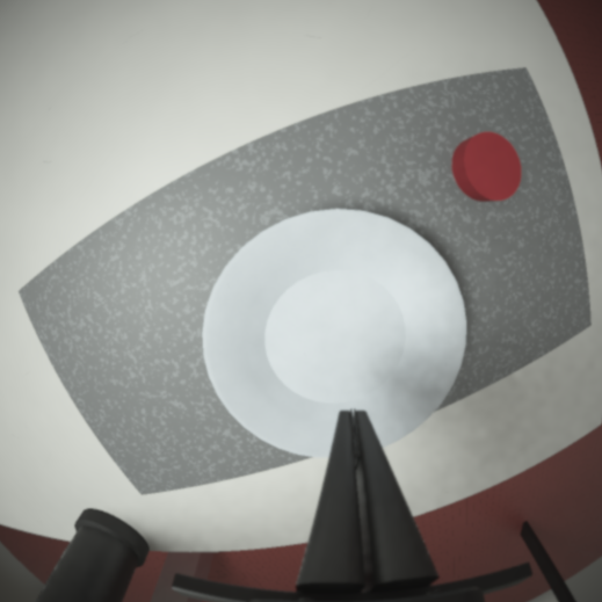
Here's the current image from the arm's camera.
The estimated depth of the plate at 333,329 from the camera is 19 cm.
Between the cap at 486,167 and the spot at pixel 472,574, the object deeper in the scene is the spot at pixel 472,574.
The depth of the spot at pixel 536,115 is 15 cm.
The estimated distance from the cap at 486,167 to the spot at pixel 196,99 is 17 cm.
Along the camera's viewing axis, the spot at pixel 161,159 is 17 cm out.
Going straight from the plate at 333,329 to the spot at pixel 469,238 covers 10 cm.
